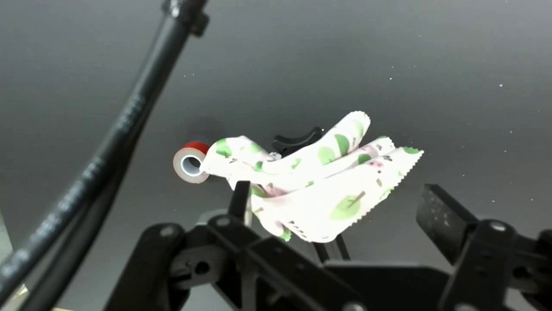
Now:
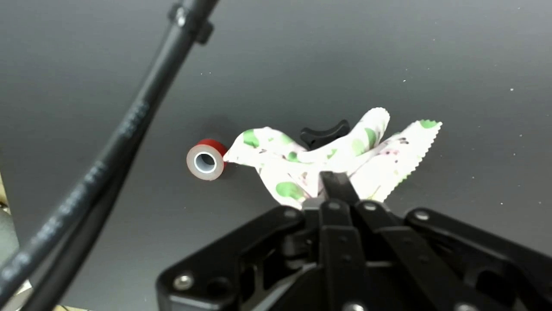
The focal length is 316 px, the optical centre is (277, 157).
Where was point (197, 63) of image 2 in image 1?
[180, 65]
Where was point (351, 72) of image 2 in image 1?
[336, 72]
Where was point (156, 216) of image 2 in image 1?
[146, 219]
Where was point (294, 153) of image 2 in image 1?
[260, 163]
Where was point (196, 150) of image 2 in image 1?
[182, 154]
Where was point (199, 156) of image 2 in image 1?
[186, 159]
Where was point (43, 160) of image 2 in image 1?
[32, 164]
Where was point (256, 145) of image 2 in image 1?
[228, 154]
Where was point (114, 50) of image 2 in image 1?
[96, 54]
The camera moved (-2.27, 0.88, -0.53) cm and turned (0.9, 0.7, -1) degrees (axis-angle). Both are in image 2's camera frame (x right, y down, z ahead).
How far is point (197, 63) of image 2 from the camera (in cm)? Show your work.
Match in image 1: (180, 65)
Lens distortion: small
Without the rotation = (180, 65) rotated by (-0.9, -0.7, 1) degrees = (178, 68)
Parallax in x = 178 - 197 = -19 px
Pixels from centre = 178 - 277 = -99 px
Depth = (focal length * move right - pixels from centre * move ahead) / parallax = (316 * (-2.27) - (-99) * (-0.53)) / (-19) = (-717.32 - 52.47) / (-19) = -769.79 / (-19) = 40.5 cm
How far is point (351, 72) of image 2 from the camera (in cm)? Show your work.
Match in image 1: (336, 72)
Lens distortion: small
Without the rotation = (336, 72) rotated by (-0.9, -0.7, 1) degrees = (333, 78)
Parallax in x = 333 - 351 = -18 px
Pixels from centre = 333 - 277 = 56 px
Depth = (focal length * move right - pixels from centre * move ahead) / parallax = (316 * (-2.27) - 56 * (-0.53)) / (-18) = (-717.32 - (-29.68)) / (-18) = -687.64 / (-18) = 38.2 cm
